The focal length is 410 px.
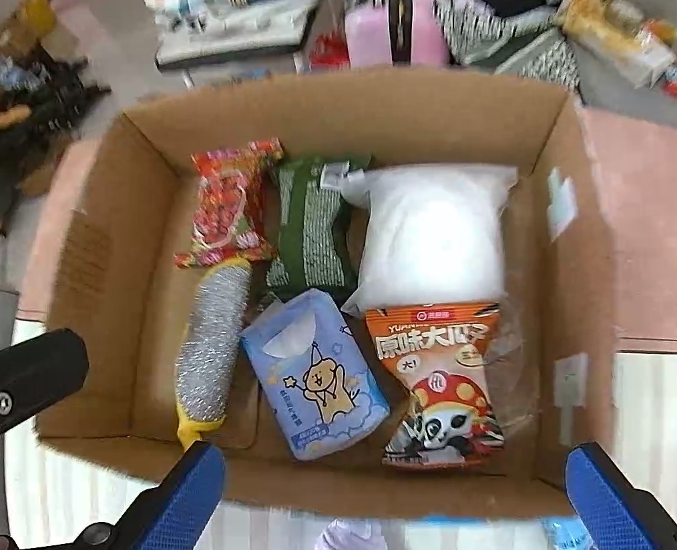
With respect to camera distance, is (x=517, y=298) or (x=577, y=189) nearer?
(x=577, y=189)

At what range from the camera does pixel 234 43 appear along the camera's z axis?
794 millimetres

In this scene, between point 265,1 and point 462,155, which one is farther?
point 265,1

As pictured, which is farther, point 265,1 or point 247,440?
point 265,1

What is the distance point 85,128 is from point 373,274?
1.744 m

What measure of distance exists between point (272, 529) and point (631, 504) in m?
0.231

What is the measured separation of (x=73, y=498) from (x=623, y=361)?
448mm

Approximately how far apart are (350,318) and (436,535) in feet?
0.477

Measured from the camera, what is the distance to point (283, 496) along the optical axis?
16.3 centimetres

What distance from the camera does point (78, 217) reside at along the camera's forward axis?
0.734ft

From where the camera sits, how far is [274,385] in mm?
228

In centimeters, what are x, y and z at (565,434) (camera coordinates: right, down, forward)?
(11.7, 8.1, 17.9)

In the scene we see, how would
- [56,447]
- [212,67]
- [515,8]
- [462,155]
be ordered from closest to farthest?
[56,447] < [462,155] < [515,8] < [212,67]

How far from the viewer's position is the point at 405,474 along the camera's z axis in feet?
0.712

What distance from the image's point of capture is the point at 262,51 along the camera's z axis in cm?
80.4

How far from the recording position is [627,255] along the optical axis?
25.2 centimetres

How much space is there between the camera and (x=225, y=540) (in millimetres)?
230

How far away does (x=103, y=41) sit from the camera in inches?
66.40

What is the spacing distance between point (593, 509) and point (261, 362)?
0.636ft

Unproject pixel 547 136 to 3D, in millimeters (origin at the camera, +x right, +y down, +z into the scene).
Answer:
(135, -97, 240)

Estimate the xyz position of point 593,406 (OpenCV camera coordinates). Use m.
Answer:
(0.115, 0.058, 0.154)

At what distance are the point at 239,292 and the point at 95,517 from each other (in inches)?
9.17

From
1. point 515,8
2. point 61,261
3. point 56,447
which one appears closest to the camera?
point 56,447
